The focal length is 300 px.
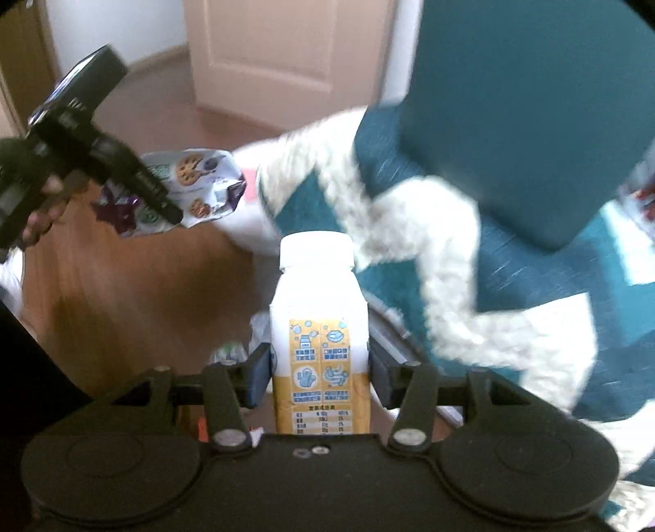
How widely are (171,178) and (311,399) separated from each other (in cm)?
24.1

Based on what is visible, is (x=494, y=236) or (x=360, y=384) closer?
(x=360, y=384)

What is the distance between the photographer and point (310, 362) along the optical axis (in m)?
0.116

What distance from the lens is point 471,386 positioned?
77 mm

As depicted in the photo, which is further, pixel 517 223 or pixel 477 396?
pixel 517 223

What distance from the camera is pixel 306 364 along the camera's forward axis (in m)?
0.116

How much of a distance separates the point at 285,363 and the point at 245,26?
1.010m

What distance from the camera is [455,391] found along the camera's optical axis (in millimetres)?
82

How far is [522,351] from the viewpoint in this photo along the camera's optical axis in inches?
8.69

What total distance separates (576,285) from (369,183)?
21.8cm

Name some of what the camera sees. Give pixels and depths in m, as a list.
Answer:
- yellow label (319, 339): 0.118 m

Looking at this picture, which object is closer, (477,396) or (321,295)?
(477,396)

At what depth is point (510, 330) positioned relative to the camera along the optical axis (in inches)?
8.81

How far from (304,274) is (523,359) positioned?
221mm

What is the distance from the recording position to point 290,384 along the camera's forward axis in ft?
0.377

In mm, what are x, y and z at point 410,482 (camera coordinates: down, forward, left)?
(36, 43, -16)

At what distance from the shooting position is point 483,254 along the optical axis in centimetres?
22.0

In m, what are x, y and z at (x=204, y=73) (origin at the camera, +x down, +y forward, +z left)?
(-0.783, 0.914, 0.450)
